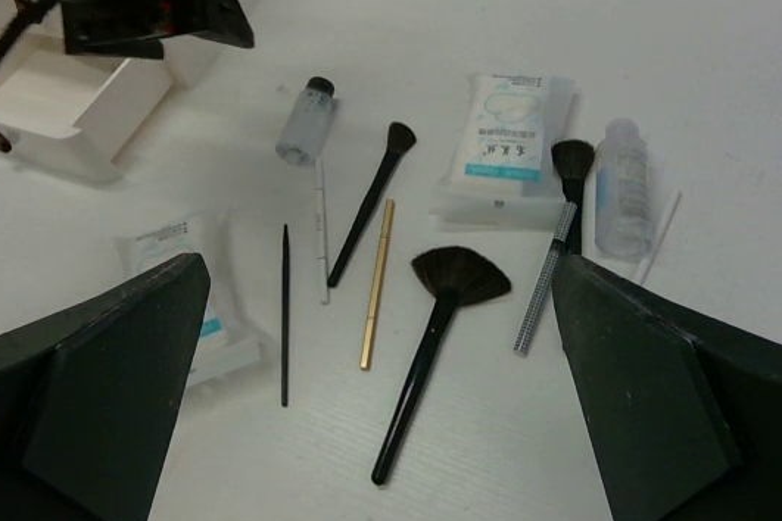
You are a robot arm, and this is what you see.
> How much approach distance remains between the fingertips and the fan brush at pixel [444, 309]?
The fingertips would draw even with the fan brush at pixel [444, 309] after a forward move of 0.14 meters.
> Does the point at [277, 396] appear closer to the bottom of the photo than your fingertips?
Yes.
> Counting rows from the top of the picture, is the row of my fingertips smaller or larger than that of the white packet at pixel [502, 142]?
The row number is larger for the fingertips.
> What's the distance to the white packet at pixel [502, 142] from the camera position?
In camera coordinates, the white packet at pixel [502, 142] has a depth of 0.49 meters.
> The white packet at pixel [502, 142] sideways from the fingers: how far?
The arm's lateral step to align the jaws with the white packet at pixel [502, 142] is 0.10 meters to the right.
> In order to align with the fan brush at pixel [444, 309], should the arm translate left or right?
For alignment with the fan brush at pixel [444, 309], the direction of travel is right.
